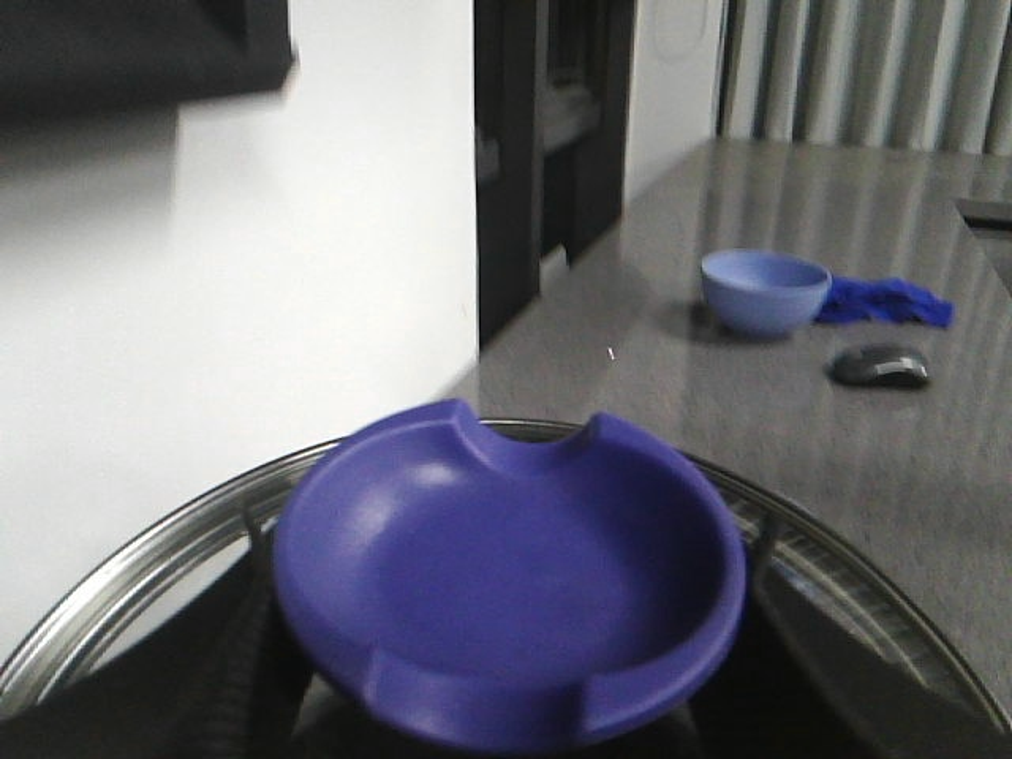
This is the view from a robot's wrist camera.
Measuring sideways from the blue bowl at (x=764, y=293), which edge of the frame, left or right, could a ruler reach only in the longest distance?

left

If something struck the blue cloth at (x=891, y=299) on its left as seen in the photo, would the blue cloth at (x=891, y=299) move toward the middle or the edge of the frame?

the edge

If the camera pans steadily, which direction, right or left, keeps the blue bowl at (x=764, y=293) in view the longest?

right

